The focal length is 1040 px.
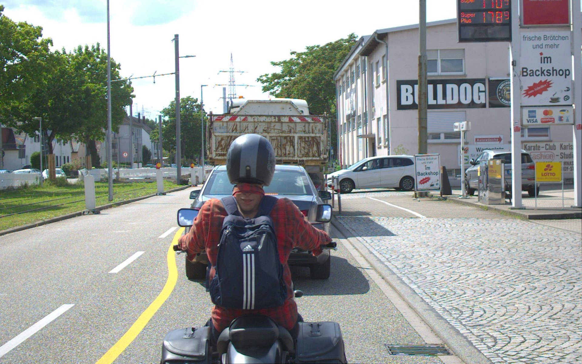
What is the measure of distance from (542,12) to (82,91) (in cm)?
5197

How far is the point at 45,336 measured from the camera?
909 centimetres

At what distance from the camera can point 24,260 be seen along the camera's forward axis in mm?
16319

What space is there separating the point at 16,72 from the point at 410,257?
149 feet

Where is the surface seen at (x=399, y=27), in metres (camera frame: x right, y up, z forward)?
(5.23, 7.10, 49.28)

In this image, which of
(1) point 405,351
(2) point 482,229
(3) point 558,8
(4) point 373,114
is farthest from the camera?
(4) point 373,114

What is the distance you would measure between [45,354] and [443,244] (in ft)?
34.8

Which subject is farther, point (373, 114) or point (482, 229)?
point (373, 114)

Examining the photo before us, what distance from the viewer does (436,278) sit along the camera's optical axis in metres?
13.4

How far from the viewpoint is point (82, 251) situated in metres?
17.6

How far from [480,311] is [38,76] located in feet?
173

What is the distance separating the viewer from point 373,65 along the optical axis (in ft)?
209

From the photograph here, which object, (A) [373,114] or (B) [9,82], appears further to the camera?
(A) [373,114]

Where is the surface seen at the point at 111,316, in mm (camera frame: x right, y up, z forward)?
(-1760, -1361, 10299)

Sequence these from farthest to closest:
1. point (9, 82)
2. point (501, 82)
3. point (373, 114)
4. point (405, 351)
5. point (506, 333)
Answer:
1. point (373, 114)
2. point (9, 82)
3. point (501, 82)
4. point (506, 333)
5. point (405, 351)

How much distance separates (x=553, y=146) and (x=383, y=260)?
1410 inches

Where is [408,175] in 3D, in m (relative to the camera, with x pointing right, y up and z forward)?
(5.33, 0.13, 46.42)

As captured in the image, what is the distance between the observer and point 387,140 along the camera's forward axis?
5594 cm

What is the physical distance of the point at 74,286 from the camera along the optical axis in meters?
12.7

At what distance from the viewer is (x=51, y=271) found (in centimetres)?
1456

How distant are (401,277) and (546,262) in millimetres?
2303

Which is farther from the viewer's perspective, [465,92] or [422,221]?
[465,92]

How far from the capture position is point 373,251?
56.9 feet
